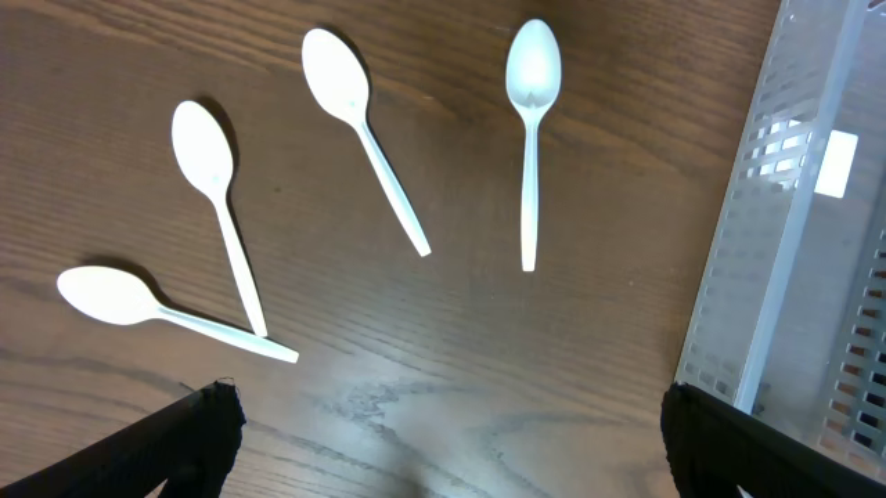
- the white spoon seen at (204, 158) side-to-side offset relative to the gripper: left: 0.167 m
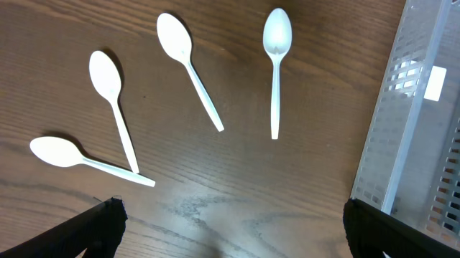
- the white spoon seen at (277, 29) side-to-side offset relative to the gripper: right: 0.058 m
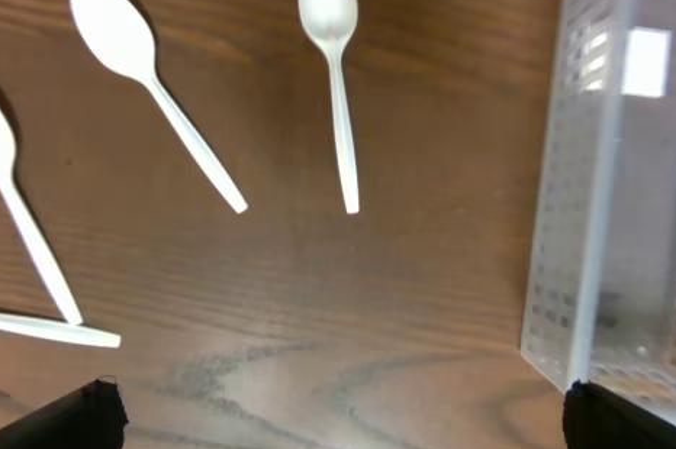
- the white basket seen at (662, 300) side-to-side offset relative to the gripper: right: 0.227 m
